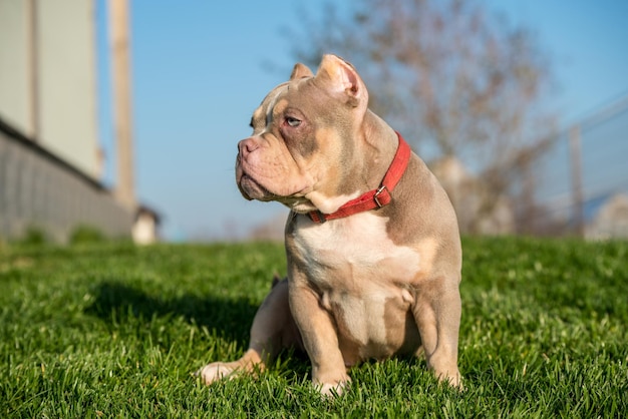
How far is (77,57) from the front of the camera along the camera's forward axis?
1557cm

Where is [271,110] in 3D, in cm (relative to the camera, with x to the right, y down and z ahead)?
(-16, -38, 271)

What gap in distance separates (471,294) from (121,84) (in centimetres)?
1683

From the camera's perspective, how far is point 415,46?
54.1ft

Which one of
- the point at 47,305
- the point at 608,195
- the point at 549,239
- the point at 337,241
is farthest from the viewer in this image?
the point at 608,195

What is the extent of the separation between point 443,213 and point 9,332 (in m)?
2.37

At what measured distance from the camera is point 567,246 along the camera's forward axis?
6.47 metres

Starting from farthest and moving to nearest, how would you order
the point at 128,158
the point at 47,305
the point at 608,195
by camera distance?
the point at 128,158, the point at 608,195, the point at 47,305

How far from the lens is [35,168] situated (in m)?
11.7

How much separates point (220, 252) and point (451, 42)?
399 inches

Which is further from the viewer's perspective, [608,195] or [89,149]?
[89,149]

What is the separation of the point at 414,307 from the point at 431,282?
13 cm

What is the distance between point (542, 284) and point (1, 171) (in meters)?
7.69

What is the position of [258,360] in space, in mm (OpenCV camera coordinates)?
(-246, 666, 3104)

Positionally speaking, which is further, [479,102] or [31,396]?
[479,102]

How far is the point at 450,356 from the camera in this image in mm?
2600

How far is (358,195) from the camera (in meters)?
2.69

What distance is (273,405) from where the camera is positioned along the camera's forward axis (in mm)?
2406

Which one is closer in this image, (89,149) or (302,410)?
(302,410)

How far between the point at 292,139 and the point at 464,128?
14.3 metres

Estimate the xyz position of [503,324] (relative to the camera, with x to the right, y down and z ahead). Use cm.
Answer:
(99, 60, 370)

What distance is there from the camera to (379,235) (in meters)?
2.66

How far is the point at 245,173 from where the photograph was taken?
260 cm
